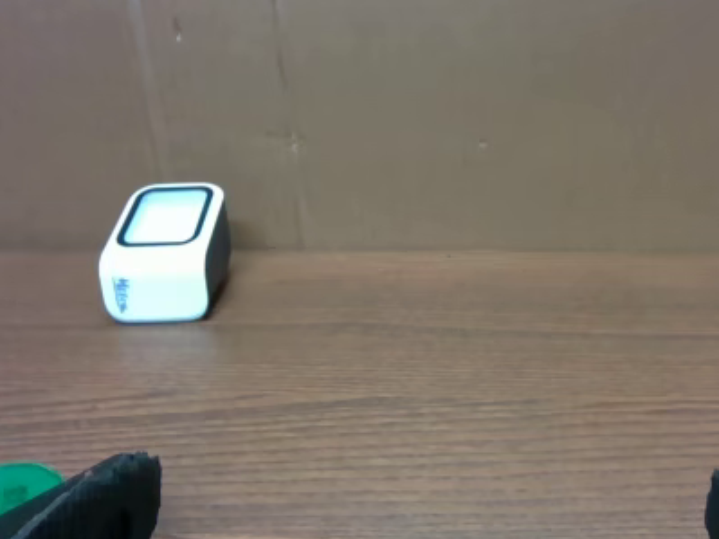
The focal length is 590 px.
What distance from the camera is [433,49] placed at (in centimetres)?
54.5

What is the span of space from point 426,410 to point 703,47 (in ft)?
1.361

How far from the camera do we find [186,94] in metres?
0.610

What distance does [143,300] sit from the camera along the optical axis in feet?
1.697

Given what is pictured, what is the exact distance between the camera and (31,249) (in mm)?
716

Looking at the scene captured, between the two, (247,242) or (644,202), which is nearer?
(644,202)

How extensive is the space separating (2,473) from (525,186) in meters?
0.486

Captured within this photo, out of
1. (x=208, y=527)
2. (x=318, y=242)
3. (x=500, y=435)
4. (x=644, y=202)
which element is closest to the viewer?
(x=208, y=527)

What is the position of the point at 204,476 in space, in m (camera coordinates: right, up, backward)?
(-0.090, -0.122, -0.356)

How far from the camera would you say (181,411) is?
16.31 inches

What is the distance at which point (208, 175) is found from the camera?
0.644 metres

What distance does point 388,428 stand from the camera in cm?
37.8

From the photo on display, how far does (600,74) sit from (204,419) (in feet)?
1.477

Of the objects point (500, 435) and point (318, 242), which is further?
point (318, 242)

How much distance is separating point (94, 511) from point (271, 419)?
322 mm

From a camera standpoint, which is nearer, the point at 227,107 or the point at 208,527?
the point at 208,527

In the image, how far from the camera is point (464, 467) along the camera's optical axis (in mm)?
339

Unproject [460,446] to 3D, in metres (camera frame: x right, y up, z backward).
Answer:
(0.063, -0.110, -0.357)

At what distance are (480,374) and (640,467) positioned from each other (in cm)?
13.0

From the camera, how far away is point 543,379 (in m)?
0.410

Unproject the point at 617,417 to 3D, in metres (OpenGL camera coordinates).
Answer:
(0.169, -0.097, -0.365)

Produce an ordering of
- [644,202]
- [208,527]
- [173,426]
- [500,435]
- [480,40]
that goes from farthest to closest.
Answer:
[644,202] → [480,40] → [173,426] → [500,435] → [208,527]

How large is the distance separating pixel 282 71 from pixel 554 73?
262mm
